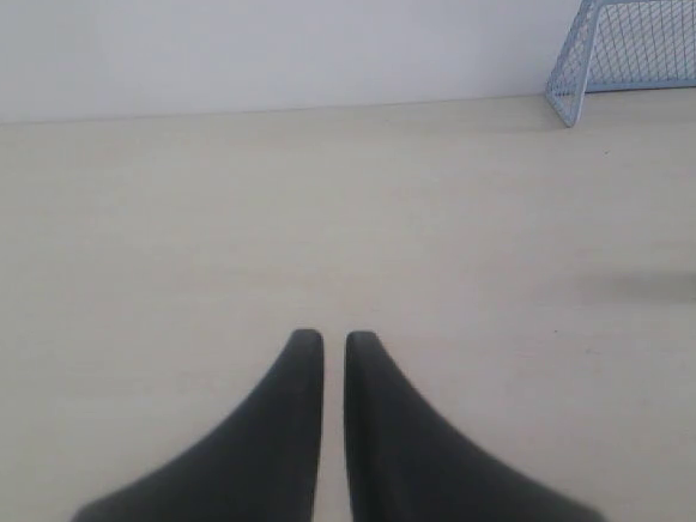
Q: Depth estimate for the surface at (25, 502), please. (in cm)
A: 30.6 centimetres
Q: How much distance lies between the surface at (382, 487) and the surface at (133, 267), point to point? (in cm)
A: 42.0 centimetres
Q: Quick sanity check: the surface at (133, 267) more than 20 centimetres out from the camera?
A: yep
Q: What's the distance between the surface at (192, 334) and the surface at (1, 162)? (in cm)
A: 37.3 centimetres
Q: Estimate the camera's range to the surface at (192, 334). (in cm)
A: 39.0 centimetres
